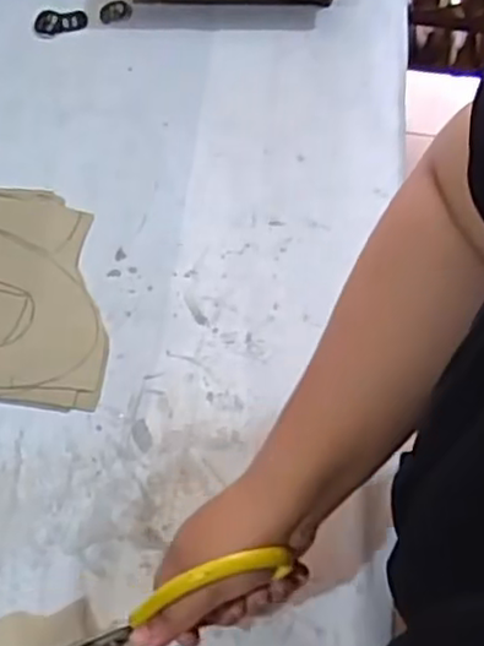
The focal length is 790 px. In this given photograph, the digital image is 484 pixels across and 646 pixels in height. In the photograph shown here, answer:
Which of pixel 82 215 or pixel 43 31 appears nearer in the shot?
pixel 82 215

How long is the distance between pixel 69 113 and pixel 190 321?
1.002ft

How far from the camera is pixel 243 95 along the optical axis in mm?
850

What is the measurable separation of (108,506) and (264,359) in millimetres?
187

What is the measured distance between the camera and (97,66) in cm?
90.2

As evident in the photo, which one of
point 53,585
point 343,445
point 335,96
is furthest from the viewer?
point 335,96

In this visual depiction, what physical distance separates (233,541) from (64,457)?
0.25m

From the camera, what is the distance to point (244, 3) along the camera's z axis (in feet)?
2.96

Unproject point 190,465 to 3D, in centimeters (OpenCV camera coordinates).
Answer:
(-4.4, 12.0, 67.1)

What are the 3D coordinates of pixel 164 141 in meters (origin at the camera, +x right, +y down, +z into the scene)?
(-0.082, -0.193, 0.835)

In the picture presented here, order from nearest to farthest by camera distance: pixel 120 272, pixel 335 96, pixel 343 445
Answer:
pixel 343 445 → pixel 120 272 → pixel 335 96

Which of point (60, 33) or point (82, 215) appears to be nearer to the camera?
point (82, 215)

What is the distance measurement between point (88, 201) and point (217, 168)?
136 mm

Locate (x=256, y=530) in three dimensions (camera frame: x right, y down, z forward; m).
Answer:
(0.009, 0.124, 0.473)

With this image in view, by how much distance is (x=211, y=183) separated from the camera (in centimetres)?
80.8

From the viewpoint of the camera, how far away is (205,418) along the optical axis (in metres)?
0.69

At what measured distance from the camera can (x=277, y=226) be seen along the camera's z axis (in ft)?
2.55

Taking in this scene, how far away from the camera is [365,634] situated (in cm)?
60.1

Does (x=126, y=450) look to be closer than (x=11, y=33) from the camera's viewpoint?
Yes

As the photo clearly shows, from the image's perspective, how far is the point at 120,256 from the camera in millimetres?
771

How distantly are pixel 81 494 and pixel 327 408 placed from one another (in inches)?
11.28

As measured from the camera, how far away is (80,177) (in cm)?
81.4

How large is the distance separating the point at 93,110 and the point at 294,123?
0.23 meters
